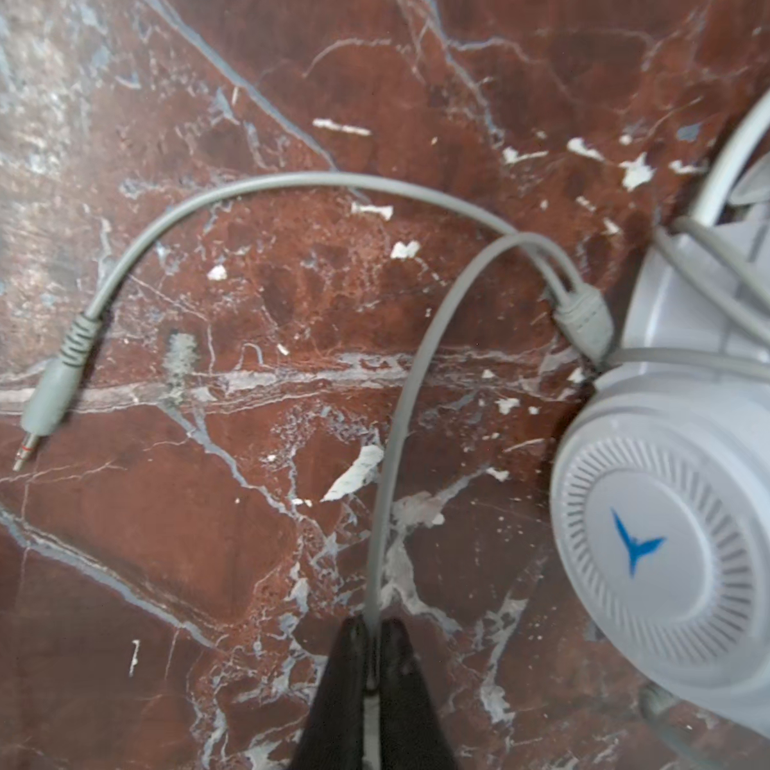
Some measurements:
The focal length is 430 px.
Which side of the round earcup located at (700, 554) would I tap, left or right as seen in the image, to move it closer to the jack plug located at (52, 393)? Right.
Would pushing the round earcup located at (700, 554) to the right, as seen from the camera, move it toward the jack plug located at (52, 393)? No.
